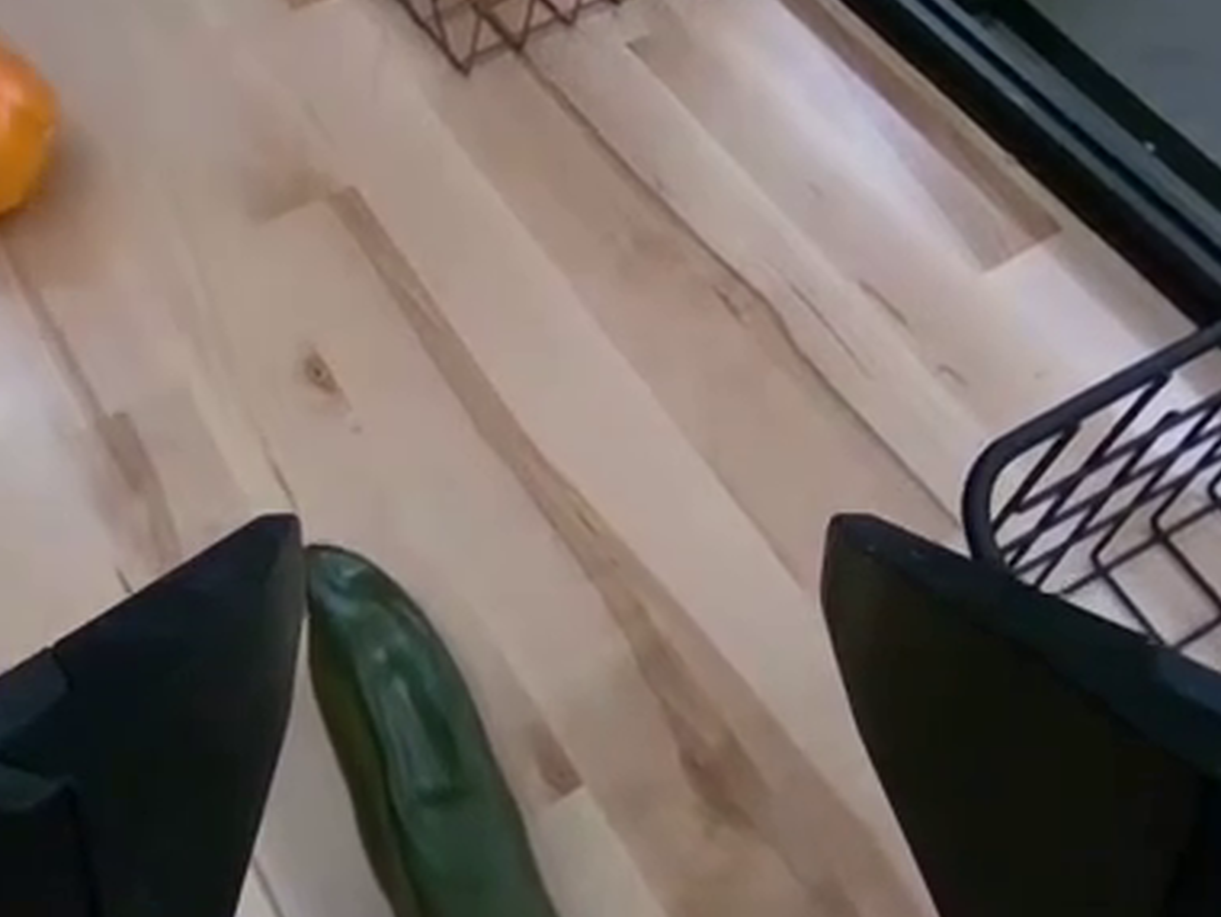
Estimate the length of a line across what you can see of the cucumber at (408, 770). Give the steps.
Real size ≈ 3.8 cm
Endpoints: (350, 792), (488, 741)
Size in pixels = √((488 - 350)² + (792 - 741)²) = 147 px
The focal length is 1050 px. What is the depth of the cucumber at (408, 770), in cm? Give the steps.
Depth = focal length × real size / size in pixels = 1050 × 3.8 / 147 = 27.1 cm
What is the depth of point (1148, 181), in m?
0.373
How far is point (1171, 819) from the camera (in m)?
0.061
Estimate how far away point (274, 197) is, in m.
0.387
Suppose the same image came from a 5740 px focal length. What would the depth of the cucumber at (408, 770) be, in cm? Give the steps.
Depth = focal length × real size / size in pixels = 5740 × 3.8 / 147 = 148.4 cm
